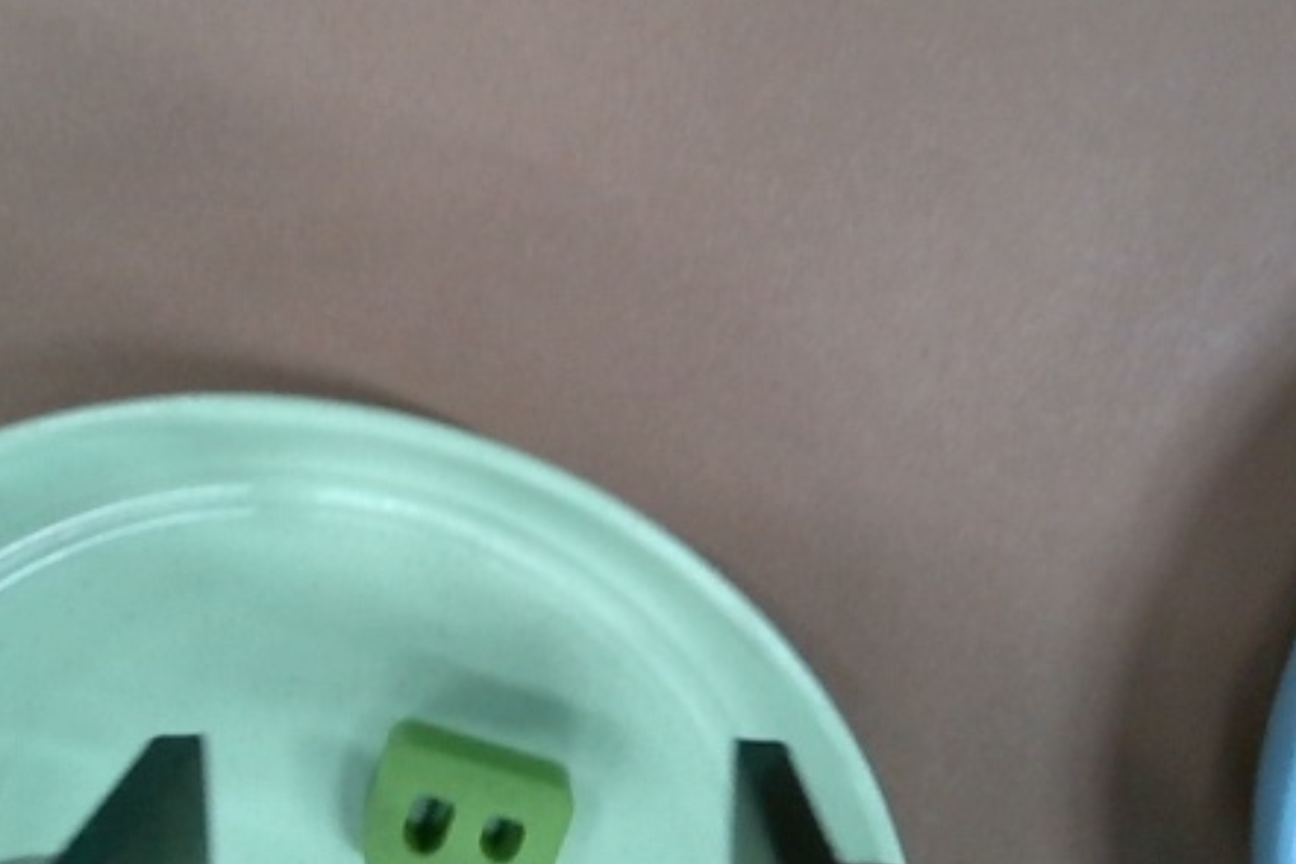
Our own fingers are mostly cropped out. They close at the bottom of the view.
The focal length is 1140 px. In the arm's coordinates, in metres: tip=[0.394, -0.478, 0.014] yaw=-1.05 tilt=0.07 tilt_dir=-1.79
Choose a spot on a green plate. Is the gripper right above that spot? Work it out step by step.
Green plate: at (271, 574)
Where the gripper would land: (467, 790)
Offset right in the image ≈ -0.029 m
Offset up in the image ≈ 0.034 m
Image right, in the arm's axes = (cos(yaw), sin(yaw)) = (cos(-1.05), sin(-1.05)) = (0.498, -0.867)
Image up, in the arm's axes = (-sin(yaw), cos(yaw)) = (0.867, 0.498)
Move = offset right · image right + offset up · image up = -0.029 · (0.498, -0.867) + 0.034 · (0.867, 0.498) = (0.015, 0.042) m
Goal = tip + move = (0.394, -0.478) + (0.015, 0.042) = (0.409, -0.436) m
Length of the move = √(0.015² + 0.042²) = 0.045 m
Lined up (within 0.02 m)? 0.045 ≥ 0.02, so no
